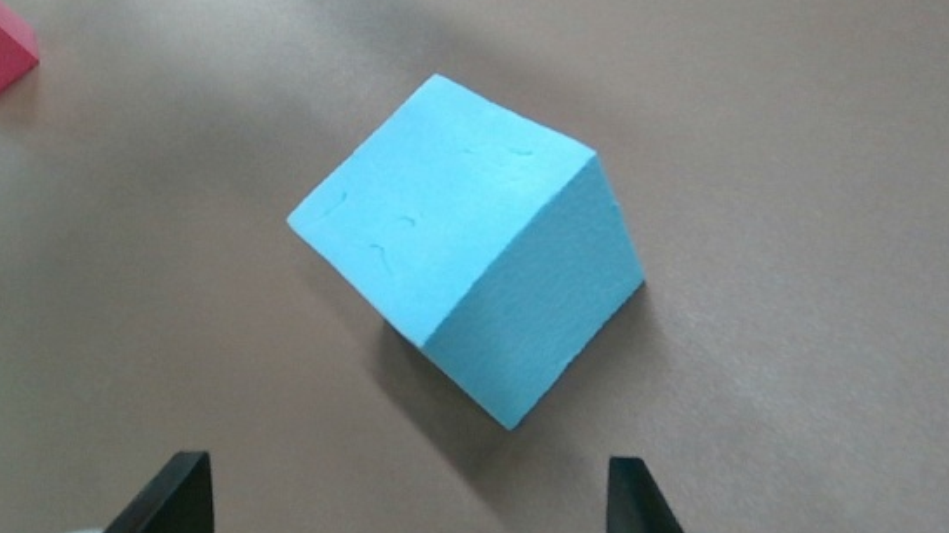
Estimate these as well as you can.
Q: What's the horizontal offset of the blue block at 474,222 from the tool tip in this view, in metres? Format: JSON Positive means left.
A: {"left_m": -0.014}
